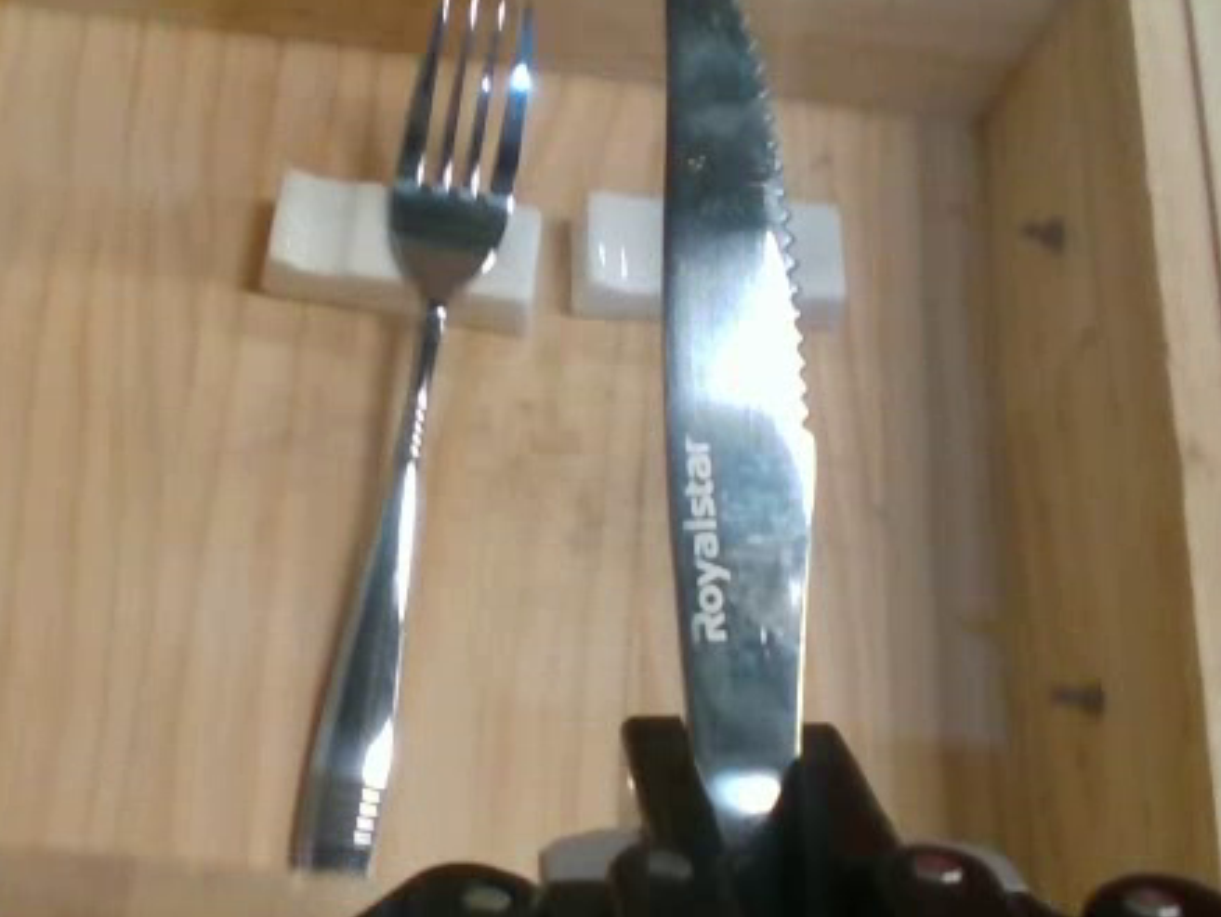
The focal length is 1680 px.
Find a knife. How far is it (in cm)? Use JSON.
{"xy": [734, 369], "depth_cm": 17.7}
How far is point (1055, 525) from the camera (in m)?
0.429
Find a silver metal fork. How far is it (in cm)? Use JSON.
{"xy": [447, 216], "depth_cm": 45.2}
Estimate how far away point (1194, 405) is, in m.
0.379
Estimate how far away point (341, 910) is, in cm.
31.7
